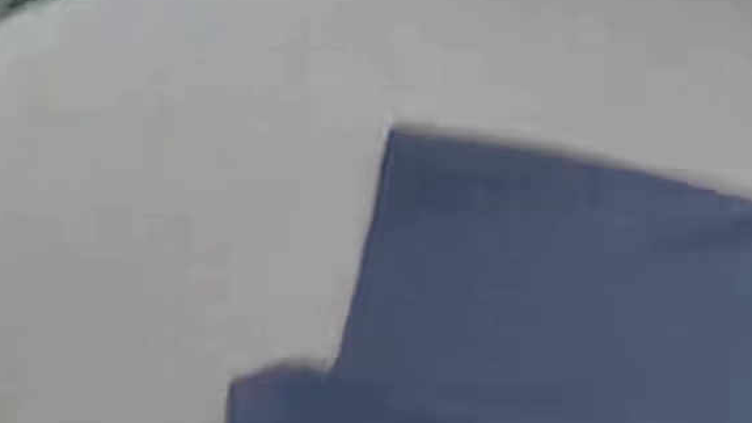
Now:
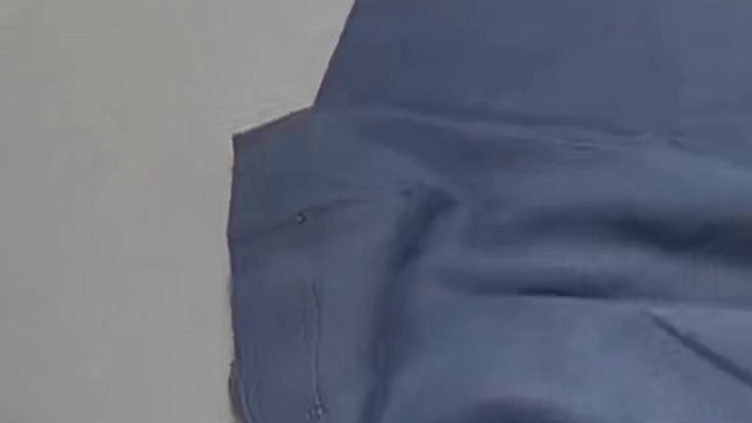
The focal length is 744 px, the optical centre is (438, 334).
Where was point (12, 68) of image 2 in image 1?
out of view
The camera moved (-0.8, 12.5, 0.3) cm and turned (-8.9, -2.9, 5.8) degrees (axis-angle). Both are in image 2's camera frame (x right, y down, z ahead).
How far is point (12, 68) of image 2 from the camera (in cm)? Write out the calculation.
In image 1: out of view, so can't triangulate
Estimated depth ≈ 20.7 cm
